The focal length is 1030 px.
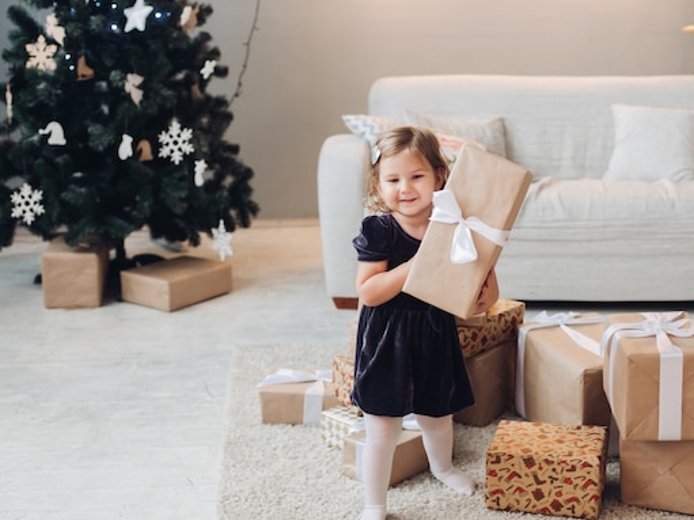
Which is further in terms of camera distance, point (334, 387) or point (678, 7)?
point (678, 7)

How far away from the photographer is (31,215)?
3538mm

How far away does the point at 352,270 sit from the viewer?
3479 mm

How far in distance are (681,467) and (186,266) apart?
218 cm

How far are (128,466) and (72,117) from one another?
1.65 m

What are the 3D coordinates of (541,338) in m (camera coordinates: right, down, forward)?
(0.46, 0.19, 2.43)

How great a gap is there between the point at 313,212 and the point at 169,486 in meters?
2.90

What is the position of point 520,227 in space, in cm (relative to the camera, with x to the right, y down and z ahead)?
(57, -11, 338)

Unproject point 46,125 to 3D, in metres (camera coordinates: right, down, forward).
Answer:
(-1.02, -0.46, 3.52)

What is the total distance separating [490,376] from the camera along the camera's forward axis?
248 cm

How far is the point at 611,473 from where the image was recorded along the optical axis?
2198 mm

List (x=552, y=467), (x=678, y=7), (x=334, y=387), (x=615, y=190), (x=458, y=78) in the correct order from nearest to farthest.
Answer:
(x=552, y=467) → (x=334, y=387) → (x=615, y=190) → (x=458, y=78) → (x=678, y=7)

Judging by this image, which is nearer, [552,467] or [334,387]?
[552,467]

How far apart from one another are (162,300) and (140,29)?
3.02 feet

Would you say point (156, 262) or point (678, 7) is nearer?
point (156, 262)

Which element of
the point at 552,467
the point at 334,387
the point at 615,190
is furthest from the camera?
the point at 615,190

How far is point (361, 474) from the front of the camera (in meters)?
2.17

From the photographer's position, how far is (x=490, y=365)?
2.47m

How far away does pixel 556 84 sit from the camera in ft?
13.2

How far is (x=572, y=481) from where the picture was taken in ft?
6.53

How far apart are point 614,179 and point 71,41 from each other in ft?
6.47

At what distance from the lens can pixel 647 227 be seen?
336 centimetres

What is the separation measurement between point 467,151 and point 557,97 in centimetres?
222
